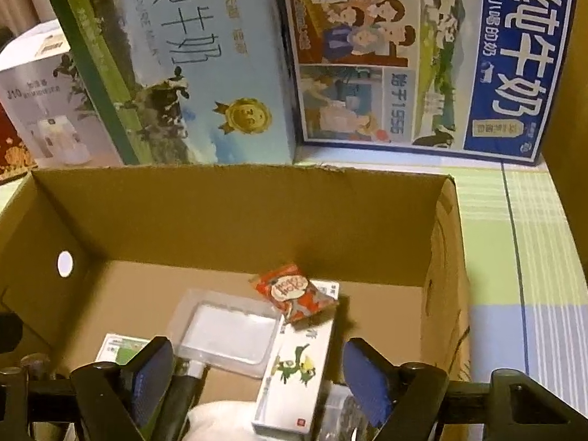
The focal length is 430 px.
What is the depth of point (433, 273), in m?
0.284
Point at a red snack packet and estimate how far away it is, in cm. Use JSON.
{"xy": [285, 288], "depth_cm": 30.6}
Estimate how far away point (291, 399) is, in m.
0.260
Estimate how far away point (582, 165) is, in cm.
48.7
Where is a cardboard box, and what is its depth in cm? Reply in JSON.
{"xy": [166, 9], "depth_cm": 32.0}
